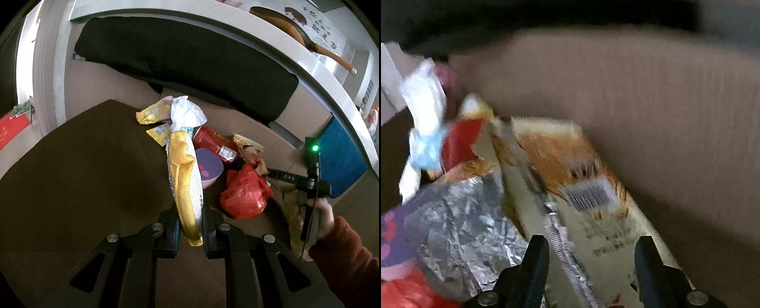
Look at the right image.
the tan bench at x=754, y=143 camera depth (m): 0.108
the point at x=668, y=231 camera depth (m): 0.169
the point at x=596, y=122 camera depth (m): 0.190
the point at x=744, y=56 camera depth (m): 0.096
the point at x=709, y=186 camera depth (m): 0.147
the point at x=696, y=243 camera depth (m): 0.158
